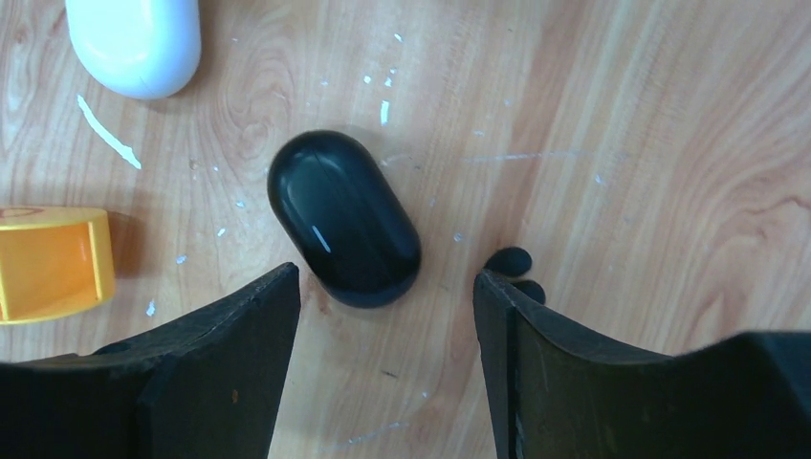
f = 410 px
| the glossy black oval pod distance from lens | 5.2 inches |
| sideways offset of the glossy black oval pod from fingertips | 0.6 inches to the left |
